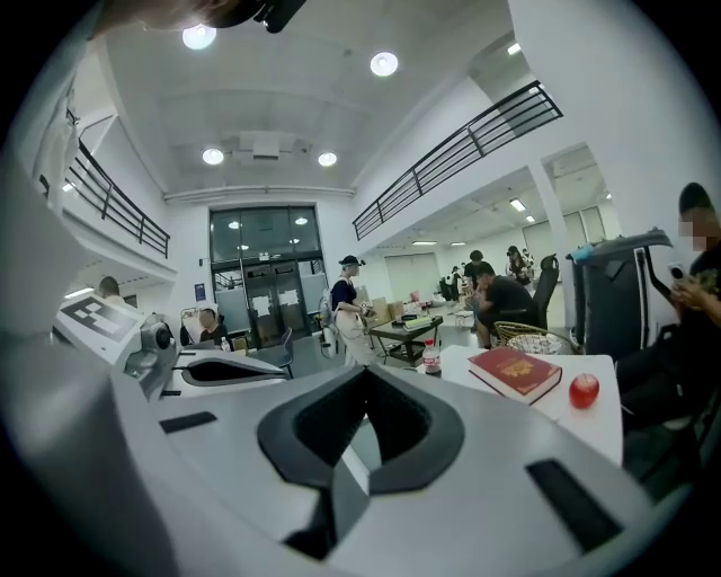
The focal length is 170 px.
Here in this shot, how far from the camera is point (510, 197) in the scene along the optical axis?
288.9cm

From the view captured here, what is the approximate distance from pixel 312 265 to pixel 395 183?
355.1 centimetres

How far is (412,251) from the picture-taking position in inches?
277.96

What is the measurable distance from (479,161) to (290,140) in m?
4.453

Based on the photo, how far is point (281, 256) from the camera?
5008 millimetres

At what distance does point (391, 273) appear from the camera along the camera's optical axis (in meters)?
6.628

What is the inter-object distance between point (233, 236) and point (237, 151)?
96.97 inches

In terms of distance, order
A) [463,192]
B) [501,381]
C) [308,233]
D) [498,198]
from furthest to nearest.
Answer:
[308,233] → [498,198] → [463,192] → [501,381]

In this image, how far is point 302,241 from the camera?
540.4 centimetres

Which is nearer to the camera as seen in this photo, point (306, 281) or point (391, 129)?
point (391, 129)

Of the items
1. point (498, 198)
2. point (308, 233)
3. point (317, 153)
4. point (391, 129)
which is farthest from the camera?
point (308, 233)

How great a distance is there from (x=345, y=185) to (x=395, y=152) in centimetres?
236.2

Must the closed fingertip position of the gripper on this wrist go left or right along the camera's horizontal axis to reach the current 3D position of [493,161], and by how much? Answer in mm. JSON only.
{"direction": "right", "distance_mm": 2041}

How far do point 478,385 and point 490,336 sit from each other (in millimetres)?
1505

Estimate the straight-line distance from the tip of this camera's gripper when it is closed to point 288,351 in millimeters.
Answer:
2243

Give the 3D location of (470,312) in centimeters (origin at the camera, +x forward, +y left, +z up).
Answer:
(323.4, -226.1, -56.2)

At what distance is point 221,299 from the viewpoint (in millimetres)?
4111

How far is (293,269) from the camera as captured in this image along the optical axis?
17.007ft

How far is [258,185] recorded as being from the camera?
424.4 cm

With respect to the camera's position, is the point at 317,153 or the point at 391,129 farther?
the point at 317,153

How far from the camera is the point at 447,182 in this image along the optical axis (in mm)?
2715

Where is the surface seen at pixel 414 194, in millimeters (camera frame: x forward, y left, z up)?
(3605, -1182, 2140)

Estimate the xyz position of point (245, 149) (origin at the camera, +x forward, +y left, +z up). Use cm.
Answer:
(313.5, 303.5, 351.8)

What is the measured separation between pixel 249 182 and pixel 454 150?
18.146 feet

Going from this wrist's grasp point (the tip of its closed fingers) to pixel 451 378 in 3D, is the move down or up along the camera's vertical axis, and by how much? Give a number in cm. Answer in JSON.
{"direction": "down", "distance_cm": 28.5}

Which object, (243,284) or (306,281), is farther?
(306,281)

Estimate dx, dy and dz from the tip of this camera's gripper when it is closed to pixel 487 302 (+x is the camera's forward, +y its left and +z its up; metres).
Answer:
(1.420, -1.284, -0.116)
